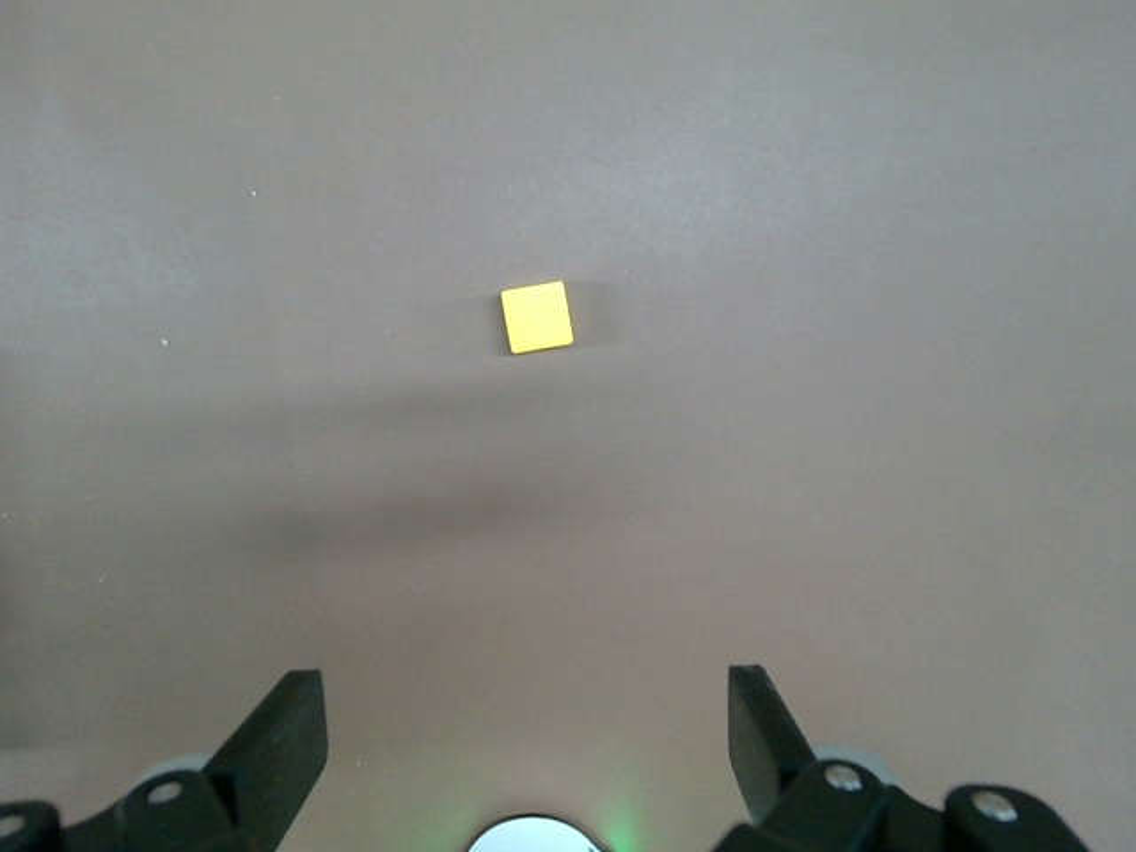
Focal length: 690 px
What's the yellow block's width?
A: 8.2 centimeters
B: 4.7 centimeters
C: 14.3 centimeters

B

